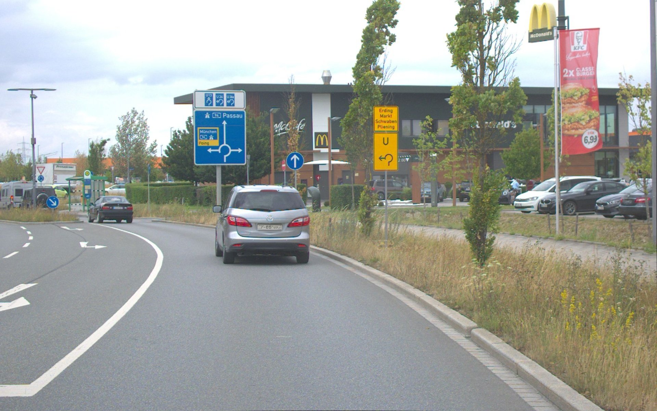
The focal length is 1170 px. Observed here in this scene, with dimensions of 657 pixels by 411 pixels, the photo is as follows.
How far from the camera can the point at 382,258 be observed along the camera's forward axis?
21765 millimetres

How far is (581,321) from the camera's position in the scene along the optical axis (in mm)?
9458

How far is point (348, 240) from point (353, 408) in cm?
2013

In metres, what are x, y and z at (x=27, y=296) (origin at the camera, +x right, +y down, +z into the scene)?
(-4.08, 1.29, 16.04)

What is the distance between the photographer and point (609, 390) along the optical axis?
7.89 meters

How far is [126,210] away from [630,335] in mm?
47982

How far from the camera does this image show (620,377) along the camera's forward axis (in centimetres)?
834

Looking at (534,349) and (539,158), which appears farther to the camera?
(539,158)

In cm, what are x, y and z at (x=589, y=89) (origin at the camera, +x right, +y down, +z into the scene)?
(837, -354, 3731)

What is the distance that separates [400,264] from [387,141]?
24.0ft

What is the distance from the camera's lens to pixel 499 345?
10.6m

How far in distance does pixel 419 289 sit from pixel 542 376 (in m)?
7.55

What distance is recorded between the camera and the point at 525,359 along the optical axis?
973 cm

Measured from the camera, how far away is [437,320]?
13.5 m

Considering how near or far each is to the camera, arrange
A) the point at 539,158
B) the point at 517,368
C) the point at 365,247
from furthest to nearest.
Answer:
the point at 539,158
the point at 365,247
the point at 517,368

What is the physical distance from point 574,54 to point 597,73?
972mm

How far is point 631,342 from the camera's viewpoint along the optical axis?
372 inches

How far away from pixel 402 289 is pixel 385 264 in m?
3.76

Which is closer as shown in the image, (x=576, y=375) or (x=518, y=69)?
(x=576, y=375)

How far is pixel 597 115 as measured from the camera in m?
37.4

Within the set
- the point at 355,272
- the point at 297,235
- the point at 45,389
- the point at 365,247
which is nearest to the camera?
the point at 45,389

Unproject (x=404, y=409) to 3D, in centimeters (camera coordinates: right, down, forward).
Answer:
(53, 141, 797)

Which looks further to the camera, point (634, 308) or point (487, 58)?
point (487, 58)
